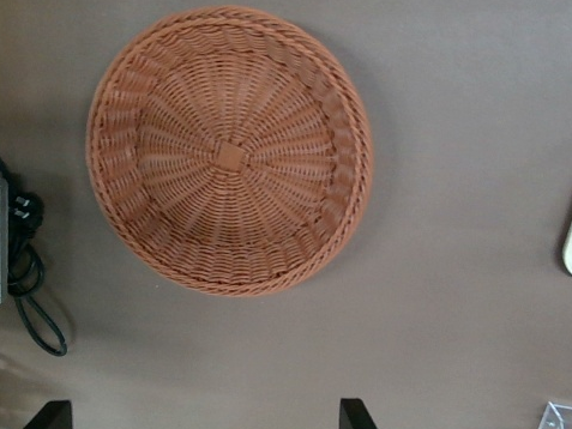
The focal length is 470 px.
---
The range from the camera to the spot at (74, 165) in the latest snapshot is 0.55 m.
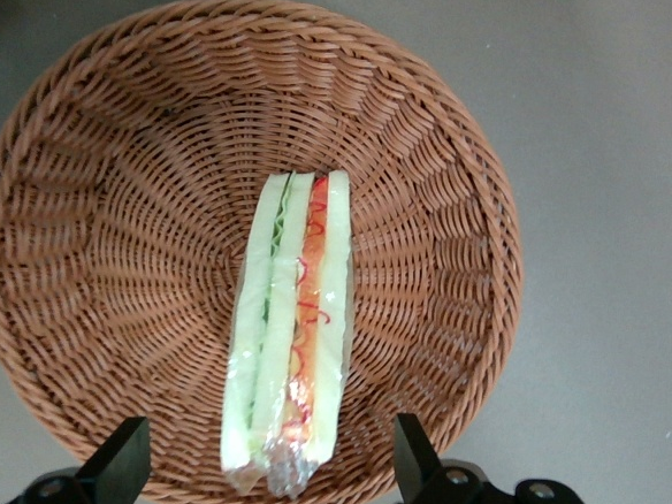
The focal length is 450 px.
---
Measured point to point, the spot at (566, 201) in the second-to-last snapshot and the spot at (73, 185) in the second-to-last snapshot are 0.56 m apart.
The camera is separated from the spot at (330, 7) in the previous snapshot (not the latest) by 0.47 m.
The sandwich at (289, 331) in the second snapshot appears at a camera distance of 0.20 m.
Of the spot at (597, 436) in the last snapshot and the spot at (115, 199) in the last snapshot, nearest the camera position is the spot at (115, 199) in the last snapshot.
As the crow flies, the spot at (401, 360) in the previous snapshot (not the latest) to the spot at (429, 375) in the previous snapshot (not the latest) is 0.04 m.
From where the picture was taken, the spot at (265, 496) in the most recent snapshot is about 0.27 m away.
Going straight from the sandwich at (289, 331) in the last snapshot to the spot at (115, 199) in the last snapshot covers 0.15 m.
